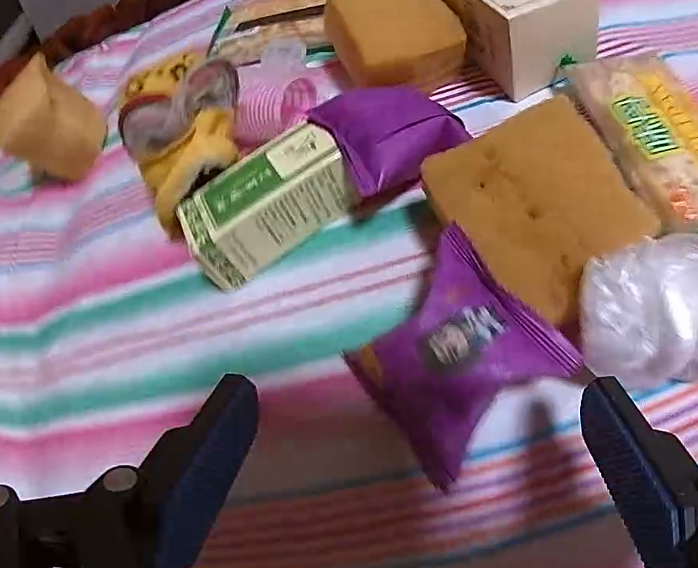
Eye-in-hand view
Q1. Please estimate how far point (x=507, y=6) lies from the tan sponge at pixel (x=538, y=185).
A1. About 8.6 centimeters

Q2. Tell me the distance between the camera and point (x=56, y=46).
A2. About 50.1 centimeters

Q3. Estimate the distance between the camera and the purple snack packet at pixel (x=459, y=350).
A3. About 12.7 centimeters

Q4. Locate a white box and estimate the distance from the camera (cm).
A4. (x=507, y=4), 16.9 centimeters

